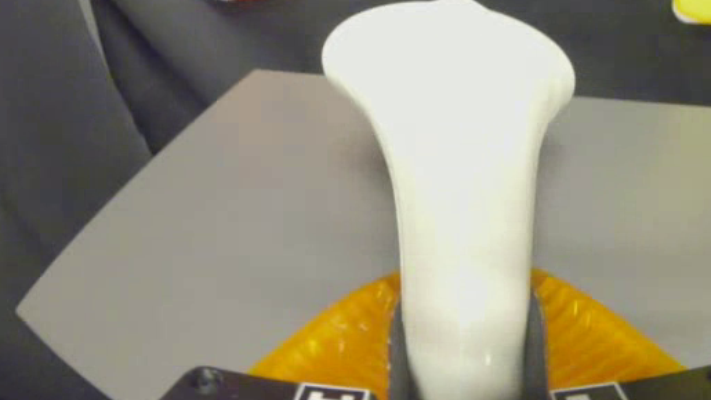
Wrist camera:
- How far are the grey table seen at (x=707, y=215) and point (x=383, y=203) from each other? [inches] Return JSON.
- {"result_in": 5.9}
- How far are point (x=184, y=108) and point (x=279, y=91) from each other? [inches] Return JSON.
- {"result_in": 14.9}
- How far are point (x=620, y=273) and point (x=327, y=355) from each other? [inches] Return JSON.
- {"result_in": 4.6}
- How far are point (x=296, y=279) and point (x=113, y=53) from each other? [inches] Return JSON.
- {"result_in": 23.6}
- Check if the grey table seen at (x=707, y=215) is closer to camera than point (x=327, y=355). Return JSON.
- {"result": false}
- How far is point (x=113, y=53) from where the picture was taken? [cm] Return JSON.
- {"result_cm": 58.2}
